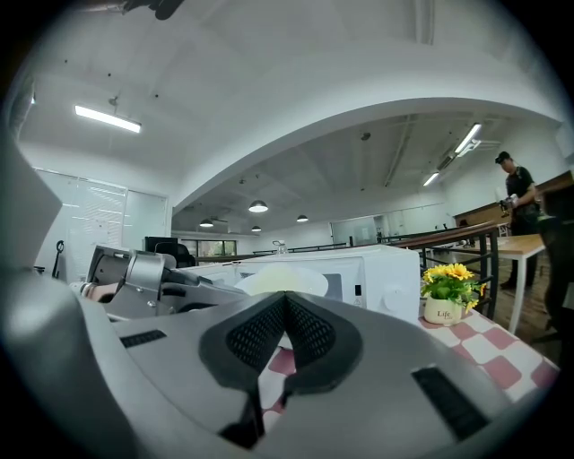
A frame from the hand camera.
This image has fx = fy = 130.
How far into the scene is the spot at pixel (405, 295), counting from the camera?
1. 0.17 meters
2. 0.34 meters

1.

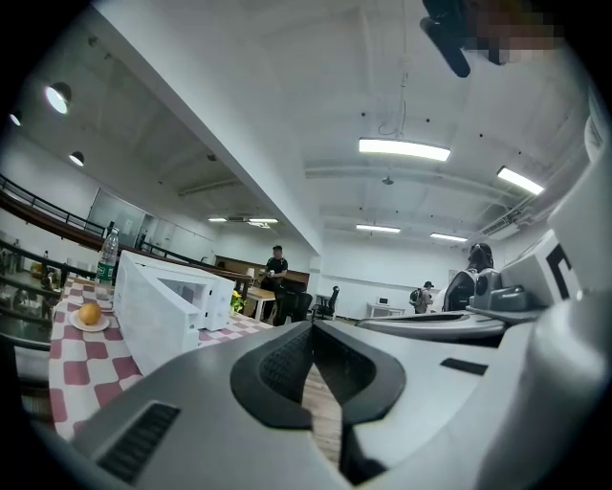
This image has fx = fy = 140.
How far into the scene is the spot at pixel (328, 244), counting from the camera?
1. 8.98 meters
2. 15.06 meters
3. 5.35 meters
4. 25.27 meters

3.

